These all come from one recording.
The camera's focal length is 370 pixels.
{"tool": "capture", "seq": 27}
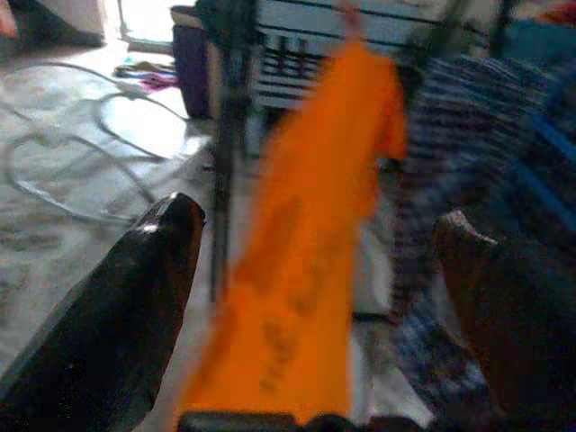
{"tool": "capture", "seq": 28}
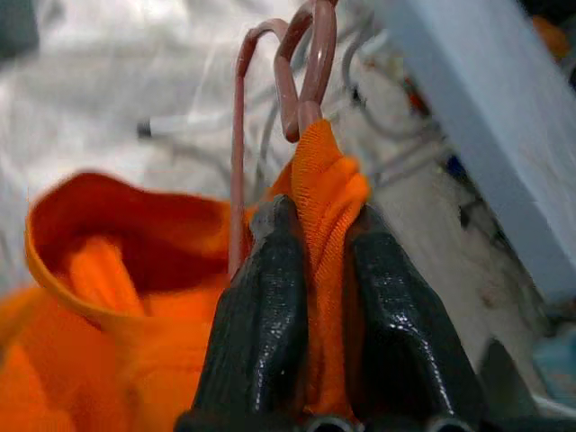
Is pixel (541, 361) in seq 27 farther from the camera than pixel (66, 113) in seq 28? Nope.
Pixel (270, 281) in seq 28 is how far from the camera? Approx. 6.2 centimeters.
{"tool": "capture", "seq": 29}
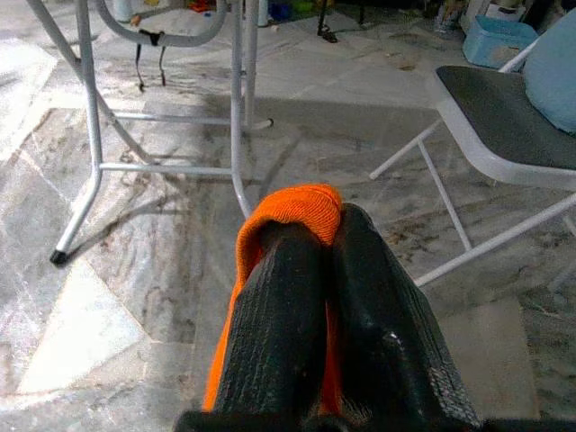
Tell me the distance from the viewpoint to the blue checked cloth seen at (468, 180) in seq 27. Approx. 33.0 centimeters.
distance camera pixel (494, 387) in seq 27 Approx. 7.5 centimeters.
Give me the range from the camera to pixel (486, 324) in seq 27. Approx. 7.8 centimeters.
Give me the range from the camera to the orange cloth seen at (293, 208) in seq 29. Approx. 8.0 centimeters.
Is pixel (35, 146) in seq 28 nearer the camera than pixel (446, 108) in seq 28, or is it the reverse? Pixel (446, 108) in seq 28.
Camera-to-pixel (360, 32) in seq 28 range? Approx. 82.1 centimeters.
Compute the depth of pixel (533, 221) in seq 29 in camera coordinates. Approx. 76.5 centimeters.
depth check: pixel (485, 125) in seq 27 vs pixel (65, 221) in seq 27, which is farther Pixel (65, 221) in seq 27.
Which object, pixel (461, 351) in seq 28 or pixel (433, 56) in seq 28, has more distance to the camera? Pixel (433, 56) in seq 28.
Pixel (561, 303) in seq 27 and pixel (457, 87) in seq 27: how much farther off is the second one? Approx. 25.2 centimeters.
